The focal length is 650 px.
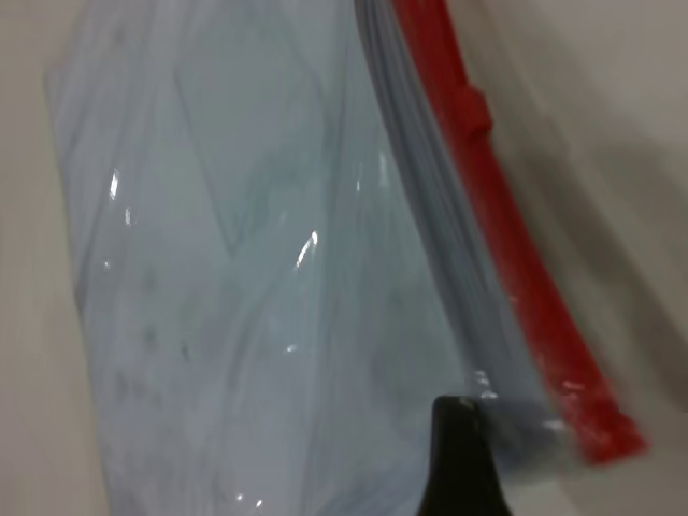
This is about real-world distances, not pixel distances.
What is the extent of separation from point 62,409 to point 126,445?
64mm

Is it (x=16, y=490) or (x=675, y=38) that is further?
(x=16, y=490)

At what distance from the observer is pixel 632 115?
0.134 meters

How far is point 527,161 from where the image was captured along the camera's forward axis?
0.497 feet

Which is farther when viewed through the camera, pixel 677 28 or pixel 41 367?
pixel 41 367

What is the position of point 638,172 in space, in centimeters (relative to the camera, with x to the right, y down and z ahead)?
(6.0, -1.8, 13.3)

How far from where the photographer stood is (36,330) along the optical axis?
0.356 m

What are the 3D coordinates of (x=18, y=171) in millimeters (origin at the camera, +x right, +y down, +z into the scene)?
(-188, -54, 388)

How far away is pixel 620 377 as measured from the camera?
0.443ft

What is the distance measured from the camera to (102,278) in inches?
12.10

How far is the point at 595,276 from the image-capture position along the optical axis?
0.139 meters

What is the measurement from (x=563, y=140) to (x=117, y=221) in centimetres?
21.6

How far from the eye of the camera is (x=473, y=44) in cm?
16.4

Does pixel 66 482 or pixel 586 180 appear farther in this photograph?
pixel 66 482

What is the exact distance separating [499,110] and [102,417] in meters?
0.230

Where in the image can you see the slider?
[471,109]

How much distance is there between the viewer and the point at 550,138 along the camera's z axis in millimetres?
147

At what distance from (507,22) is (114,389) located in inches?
8.90
